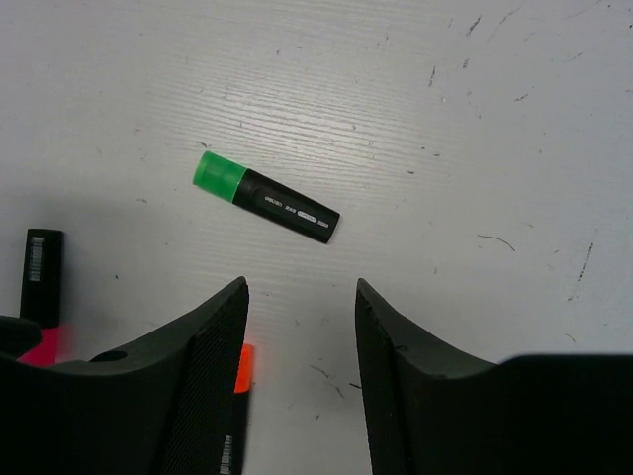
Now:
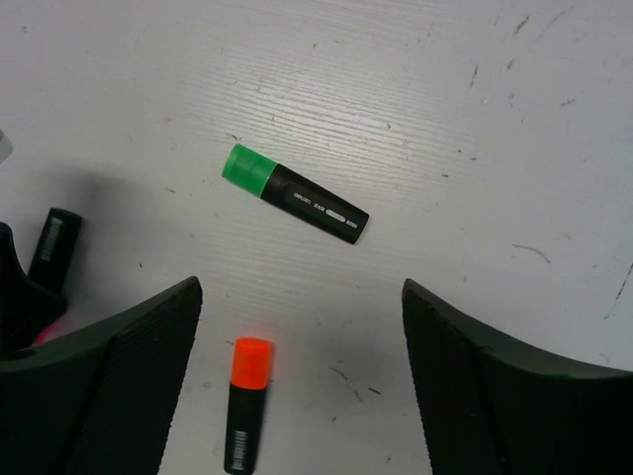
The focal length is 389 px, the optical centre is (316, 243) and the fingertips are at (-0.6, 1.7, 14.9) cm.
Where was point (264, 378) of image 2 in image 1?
[247, 381]
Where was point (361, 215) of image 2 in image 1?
[332, 214]
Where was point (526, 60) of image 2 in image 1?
[480, 59]
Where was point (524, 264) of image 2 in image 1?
[491, 253]
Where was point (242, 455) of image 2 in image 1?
[229, 459]
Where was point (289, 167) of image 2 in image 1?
[258, 172]
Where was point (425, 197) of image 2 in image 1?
[393, 194]
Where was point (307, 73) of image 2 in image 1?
[271, 79]
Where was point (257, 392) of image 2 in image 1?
[241, 395]
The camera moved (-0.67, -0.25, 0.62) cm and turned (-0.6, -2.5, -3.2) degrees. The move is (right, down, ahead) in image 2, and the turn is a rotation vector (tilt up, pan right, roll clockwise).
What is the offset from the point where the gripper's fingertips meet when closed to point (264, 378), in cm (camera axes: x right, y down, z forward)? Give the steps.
In image 1: (247, 381)
Lens distortion: small
With the camera's turn undone = (247, 381) rotated by (0.6, 2.5, 3.2) degrees = (257, 372)
Shift in x = 257 − 264 = -7 px, too small to triangulate
Depth by eye ≈ 28.1 cm
Right of the camera = (x − centre x) × depth ÷ focal length = (264 − 316) × 28.1 ÷ 389 = -3.8 cm
Down from the camera = (y − centre y) × depth ÷ focal length = (378 − 243) × 28.1 ÷ 389 = 9.8 cm
Offset = (right, down, depth) − fingertips = (-3.8, 9.8, 28.1) − (-0.6, 1.7, 14.9) = (-3.2, 8.1, 13.2) cm
Between the fingers? no
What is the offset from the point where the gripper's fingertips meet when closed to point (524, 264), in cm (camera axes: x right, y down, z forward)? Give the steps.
In image 1: (491, 253)
Lens distortion: small, but there's too little parallax to triangulate reliably
Depth by eye ≈ 26.9 cm
Right of the camera = (x − centre x) × depth ÷ focal length = (524 − 316) × 26.9 ÷ 389 = 14.4 cm
Down from the camera = (y − centre y) × depth ÷ focal length = (264 − 243) × 26.9 ÷ 389 = 1.5 cm
Offset = (right, down, depth) − fingertips = (14.4, 1.5, 26.9) − (-0.6, 1.7, 14.9) = (15.0, -0.2, 12.0) cm
Between the fingers? no
